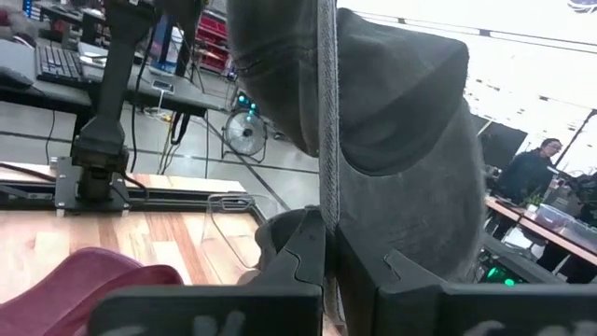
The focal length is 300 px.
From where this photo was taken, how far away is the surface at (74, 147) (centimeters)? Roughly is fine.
about 54 cm

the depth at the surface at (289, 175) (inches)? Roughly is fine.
about 152 in

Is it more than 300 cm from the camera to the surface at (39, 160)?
no

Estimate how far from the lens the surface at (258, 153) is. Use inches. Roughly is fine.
about 156 in

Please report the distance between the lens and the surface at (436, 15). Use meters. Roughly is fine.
about 3.91 m

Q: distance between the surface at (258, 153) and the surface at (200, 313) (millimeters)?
about 3972 mm

